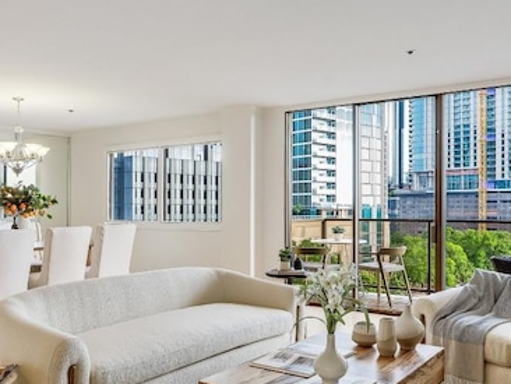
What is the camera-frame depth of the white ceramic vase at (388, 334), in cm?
280.1
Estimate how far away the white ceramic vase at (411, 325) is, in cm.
288.1
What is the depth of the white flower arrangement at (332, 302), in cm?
227.3
